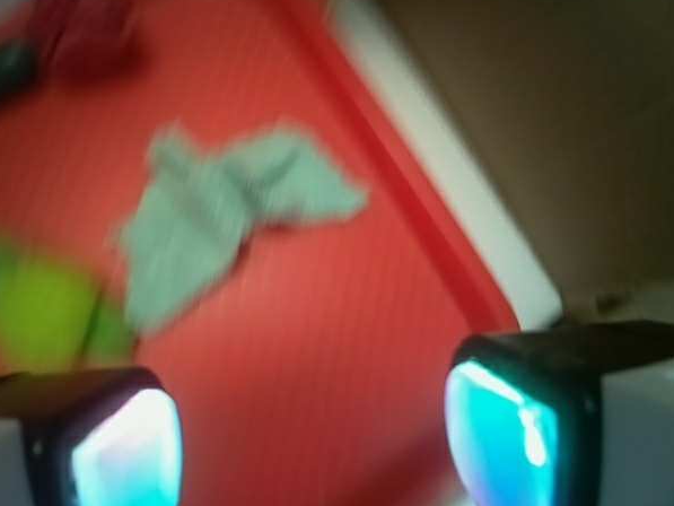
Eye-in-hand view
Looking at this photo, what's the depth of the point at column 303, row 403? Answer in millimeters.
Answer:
The camera is 170 millimeters from the point at column 303, row 403.
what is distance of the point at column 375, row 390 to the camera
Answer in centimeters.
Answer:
The point at column 375, row 390 sits about 17.8 centimeters away.
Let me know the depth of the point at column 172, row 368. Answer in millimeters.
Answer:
It's 159 millimeters away.
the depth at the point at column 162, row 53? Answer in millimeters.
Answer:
It's about 179 millimeters away.
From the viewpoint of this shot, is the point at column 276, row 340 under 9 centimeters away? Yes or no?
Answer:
no
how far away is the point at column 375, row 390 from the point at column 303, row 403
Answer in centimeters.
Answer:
Around 3.5 centimeters.
